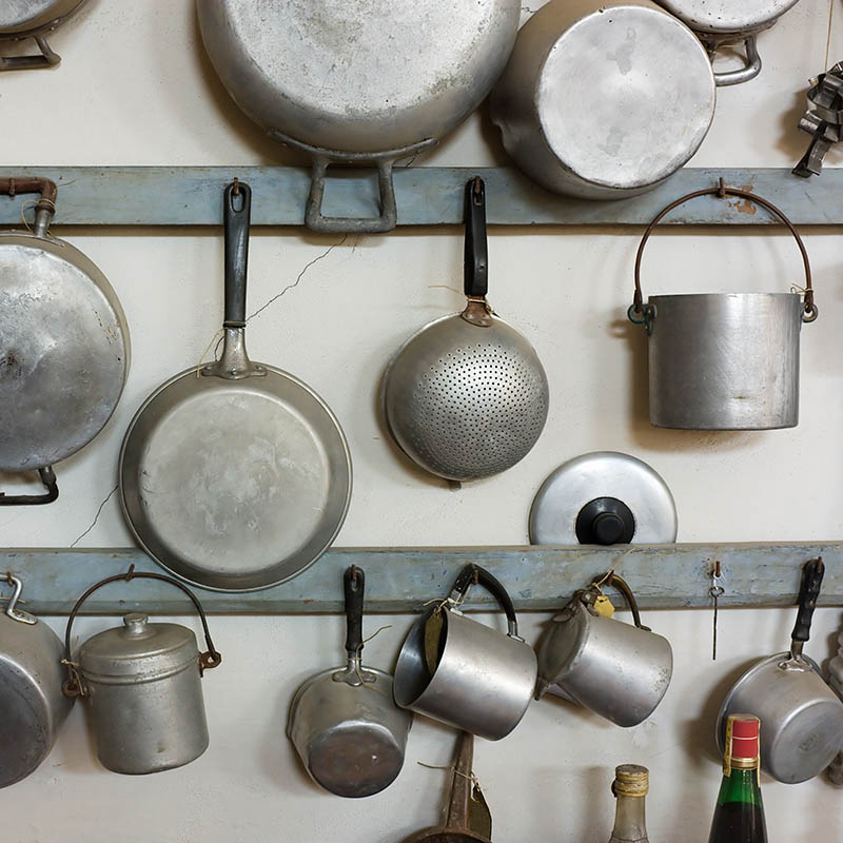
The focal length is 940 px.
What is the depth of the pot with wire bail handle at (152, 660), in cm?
111.4
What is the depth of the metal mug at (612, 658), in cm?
116.4
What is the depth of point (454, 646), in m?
1.139
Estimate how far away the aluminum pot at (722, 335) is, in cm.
111.1
